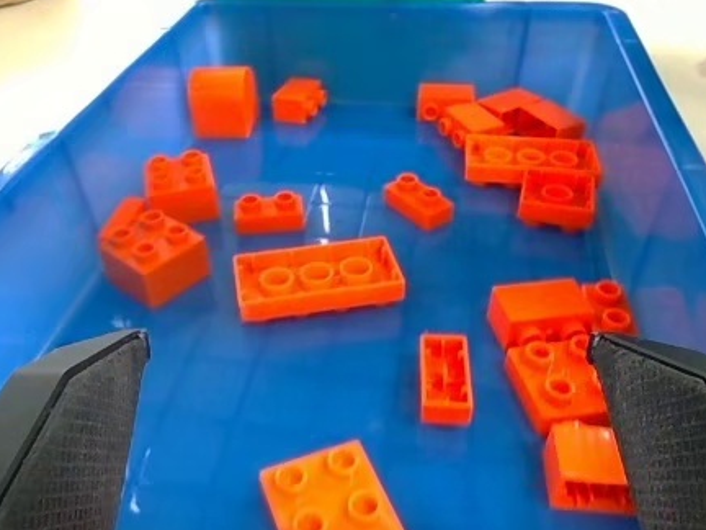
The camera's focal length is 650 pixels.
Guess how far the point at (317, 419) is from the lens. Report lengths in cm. 20.4 centimeters or so.
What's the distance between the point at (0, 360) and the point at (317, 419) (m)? I get 0.106 meters.
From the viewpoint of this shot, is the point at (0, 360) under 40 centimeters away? yes
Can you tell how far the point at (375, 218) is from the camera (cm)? I'd estimate 29.1 centimeters.
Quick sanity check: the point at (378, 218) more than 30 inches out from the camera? no
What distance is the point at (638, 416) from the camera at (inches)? The point at (638, 416) sits about 3.6 inches away.
